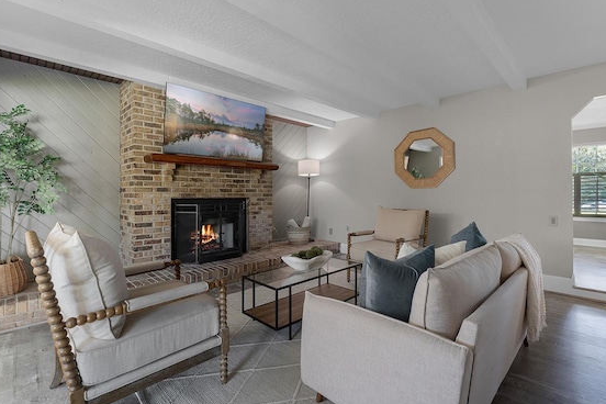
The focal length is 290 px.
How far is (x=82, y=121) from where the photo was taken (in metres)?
3.40

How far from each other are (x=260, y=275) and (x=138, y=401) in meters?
1.14

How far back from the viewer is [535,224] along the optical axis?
11.3 feet

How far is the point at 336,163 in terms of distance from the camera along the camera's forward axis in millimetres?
5457

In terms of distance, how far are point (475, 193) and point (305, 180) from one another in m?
3.10

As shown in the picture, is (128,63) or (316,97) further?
(316,97)

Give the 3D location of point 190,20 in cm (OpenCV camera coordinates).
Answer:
(-88, -144, 227)

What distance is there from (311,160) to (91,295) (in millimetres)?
4297

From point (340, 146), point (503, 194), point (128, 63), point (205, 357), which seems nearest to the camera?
point (205, 357)

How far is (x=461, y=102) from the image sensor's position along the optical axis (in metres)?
3.94

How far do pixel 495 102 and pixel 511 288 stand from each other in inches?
120

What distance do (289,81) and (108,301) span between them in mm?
2826

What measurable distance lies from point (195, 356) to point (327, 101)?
3322 millimetres

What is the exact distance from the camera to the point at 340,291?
2624mm

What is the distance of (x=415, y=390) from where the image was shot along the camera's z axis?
3.82ft

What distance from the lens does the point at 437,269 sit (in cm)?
128

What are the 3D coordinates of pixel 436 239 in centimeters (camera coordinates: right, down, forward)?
(198, 55, 426)

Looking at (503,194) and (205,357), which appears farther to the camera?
(503,194)

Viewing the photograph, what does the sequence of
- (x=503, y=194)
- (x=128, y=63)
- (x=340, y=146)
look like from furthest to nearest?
(x=340, y=146) → (x=503, y=194) → (x=128, y=63)

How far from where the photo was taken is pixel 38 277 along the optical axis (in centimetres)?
121

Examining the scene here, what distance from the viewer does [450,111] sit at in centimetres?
404

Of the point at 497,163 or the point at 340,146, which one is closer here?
the point at 497,163

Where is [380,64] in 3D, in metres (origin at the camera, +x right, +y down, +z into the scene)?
(0.83, -1.47, 3.02)
